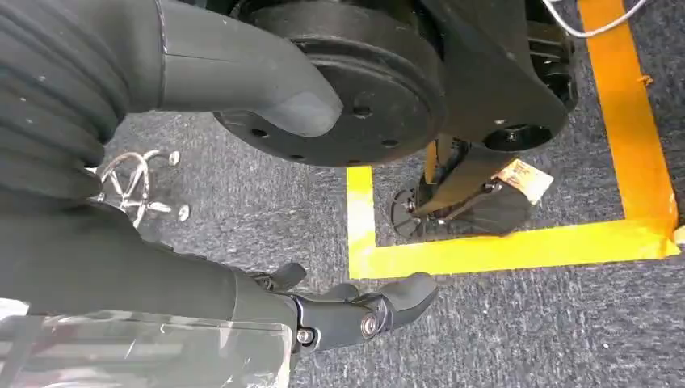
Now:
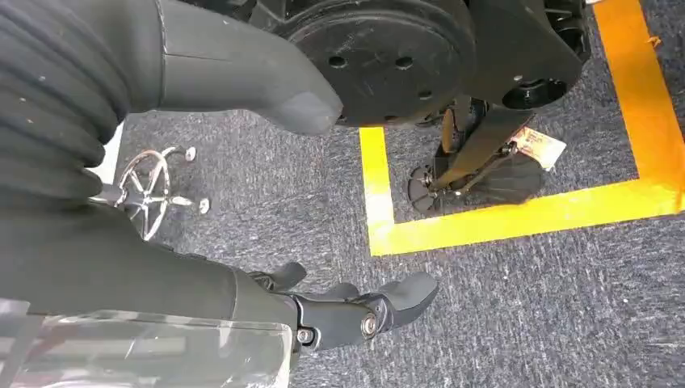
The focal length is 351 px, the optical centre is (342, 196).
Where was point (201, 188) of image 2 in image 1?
[182, 194]
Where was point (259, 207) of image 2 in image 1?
[240, 218]
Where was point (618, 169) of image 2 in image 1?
[604, 208]
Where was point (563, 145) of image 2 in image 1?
[550, 178]
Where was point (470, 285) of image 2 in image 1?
[449, 317]
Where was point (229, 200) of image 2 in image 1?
[210, 208]
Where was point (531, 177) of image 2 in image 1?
[516, 210]
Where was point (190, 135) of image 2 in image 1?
[175, 139]
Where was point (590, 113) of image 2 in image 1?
[579, 148]
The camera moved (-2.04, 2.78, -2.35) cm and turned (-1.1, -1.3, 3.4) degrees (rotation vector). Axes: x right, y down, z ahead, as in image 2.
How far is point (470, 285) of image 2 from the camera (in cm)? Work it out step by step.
In image 1: (449, 317)
Lens distortion: small
Without the rotation = (449, 317) rotated by (1.1, 1.3, -3.4) degrees = (464, 304)
Disparity in y = 304 − 285 = 19 px
Pixels from centre = 304 − 196 = 108 px
Depth = (focal length × move down − pixels from centre × move ahead) / disparity = (351 × 2.78 − 108 × (-2.35)) / 19 = (975.78 − (-253.8)) / 19 = 1229.58 / 19 = 64.7 cm
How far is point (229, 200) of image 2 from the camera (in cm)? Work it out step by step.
In image 1: (210, 208)
Lens distortion: small
Without the rotation = (210, 208) rotated by (1.1, 1.3, -3.4) degrees = (220, 209)
Disparity in x = 220 − 229 = -9 px, too small to triangulate
Estimated depth ≈ 102.1 cm
